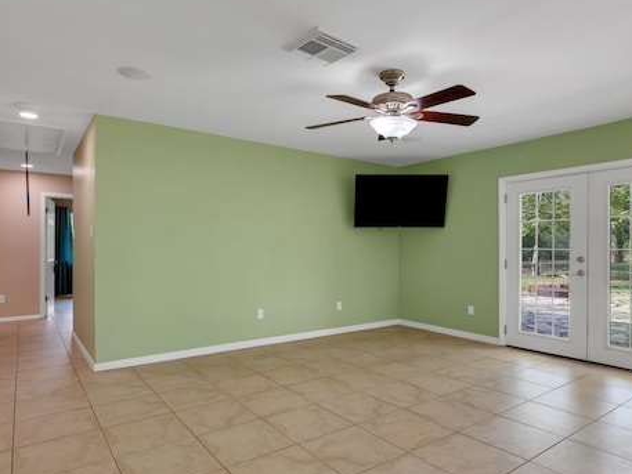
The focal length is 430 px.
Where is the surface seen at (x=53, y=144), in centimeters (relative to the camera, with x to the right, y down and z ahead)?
(-325, -114, 537)

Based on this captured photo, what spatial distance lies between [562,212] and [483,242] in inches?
38.9

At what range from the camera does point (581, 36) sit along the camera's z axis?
2.60m

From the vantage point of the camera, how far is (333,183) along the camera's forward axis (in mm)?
5879

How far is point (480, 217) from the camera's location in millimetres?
5458

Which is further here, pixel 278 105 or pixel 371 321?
pixel 371 321

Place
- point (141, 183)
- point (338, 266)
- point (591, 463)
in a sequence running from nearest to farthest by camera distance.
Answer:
point (591, 463) < point (141, 183) < point (338, 266)

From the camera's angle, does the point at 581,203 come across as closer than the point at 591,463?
No

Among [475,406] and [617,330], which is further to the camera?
[617,330]

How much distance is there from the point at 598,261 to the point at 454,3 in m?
3.37

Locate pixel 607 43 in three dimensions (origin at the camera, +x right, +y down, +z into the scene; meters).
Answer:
(1.81, -1.19, 2.68)

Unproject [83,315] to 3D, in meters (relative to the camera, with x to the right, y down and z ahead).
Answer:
(-2.56, 0.88, 4.70)

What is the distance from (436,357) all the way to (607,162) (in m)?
2.64

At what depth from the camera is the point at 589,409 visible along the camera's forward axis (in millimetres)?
3136

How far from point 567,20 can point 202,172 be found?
354 cm

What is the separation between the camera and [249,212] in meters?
5.07

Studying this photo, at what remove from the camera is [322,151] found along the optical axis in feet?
18.4

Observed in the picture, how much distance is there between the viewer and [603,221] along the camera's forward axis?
434 centimetres

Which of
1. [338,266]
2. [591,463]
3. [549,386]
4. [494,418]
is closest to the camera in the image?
[591,463]

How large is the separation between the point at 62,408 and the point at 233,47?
2.86 m

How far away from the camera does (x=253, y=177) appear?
511cm

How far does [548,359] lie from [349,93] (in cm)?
351

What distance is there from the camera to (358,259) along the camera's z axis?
6.13 meters
